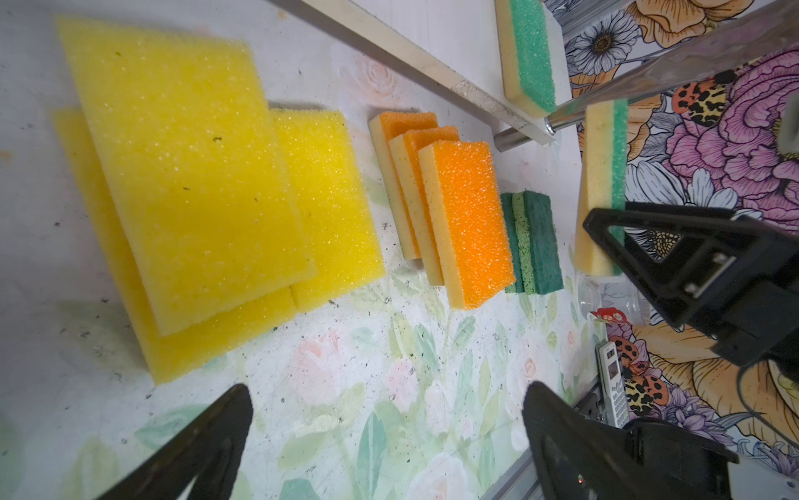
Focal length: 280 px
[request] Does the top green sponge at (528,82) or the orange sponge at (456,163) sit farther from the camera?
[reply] top green sponge
